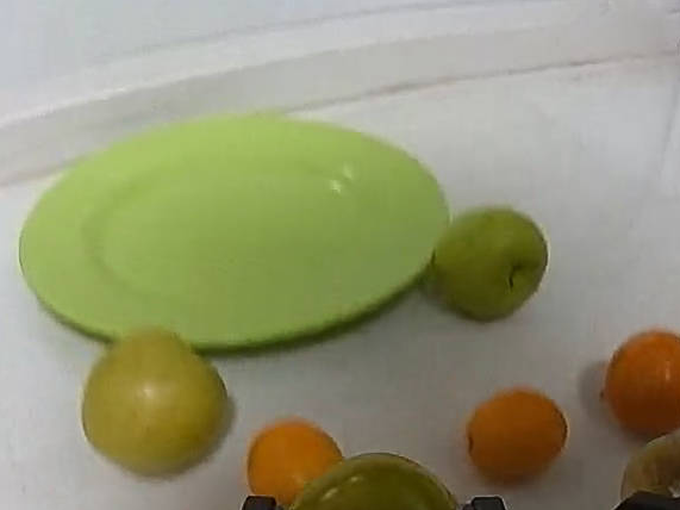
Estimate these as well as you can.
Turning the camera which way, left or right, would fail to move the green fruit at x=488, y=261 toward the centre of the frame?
left

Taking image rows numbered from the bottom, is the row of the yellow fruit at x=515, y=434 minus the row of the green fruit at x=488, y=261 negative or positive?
negative

